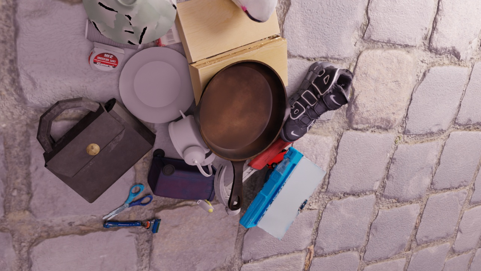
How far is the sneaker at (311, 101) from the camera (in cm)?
89.1
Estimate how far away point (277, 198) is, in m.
0.917
